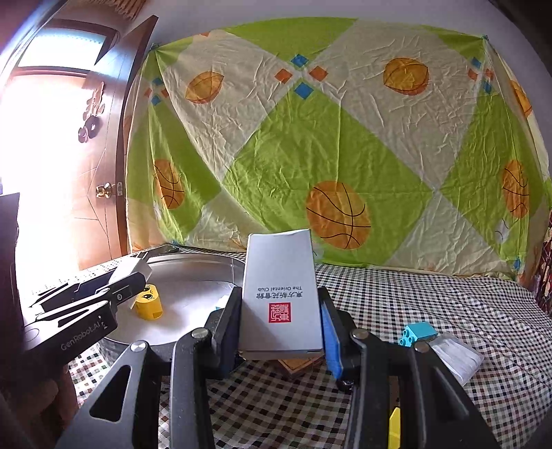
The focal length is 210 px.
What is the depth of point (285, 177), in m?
0.486
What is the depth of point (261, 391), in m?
0.170
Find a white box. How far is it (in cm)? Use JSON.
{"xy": [280, 325], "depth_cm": 9.6}
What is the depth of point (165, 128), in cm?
55.5
